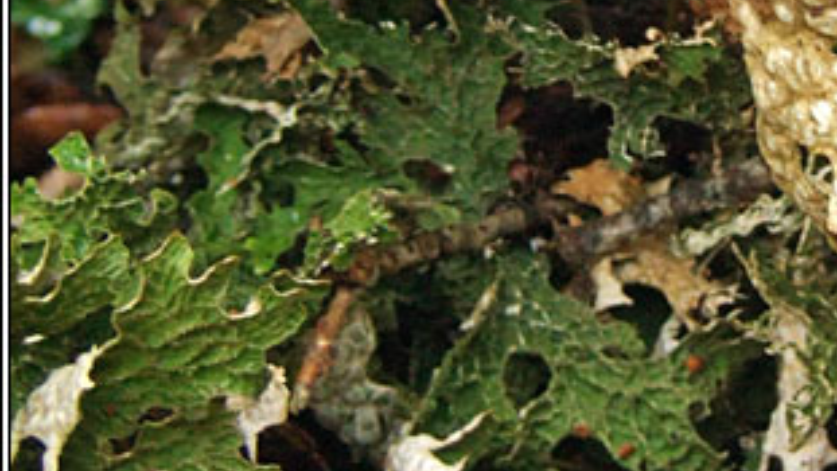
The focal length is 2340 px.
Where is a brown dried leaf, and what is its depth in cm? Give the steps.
Location: (270, 44)
Edges: (216, 55), (310, 36)
Span in the image = sqrt((310 - 216)^2 + (55 - 36)^2) = 96 px
Real span ≈ 1.3 cm
Depth = focal length * real span / span in the image = 2340 * 1.3 / 96 = 31.7 cm
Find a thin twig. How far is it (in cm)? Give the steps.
Location: (536, 219)
Edges: (337, 289), (768, 176)
Span in the image = sqrt((768 - 337)^2 + (289 - 176)^2) = 446 px
Real span ≈ 6.1 cm
Depth = focal length * real span / span in the image = 2340 * 6.1 / 446 = 32.0 cm
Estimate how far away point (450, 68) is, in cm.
32.0
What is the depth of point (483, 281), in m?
0.318
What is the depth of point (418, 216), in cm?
31.4
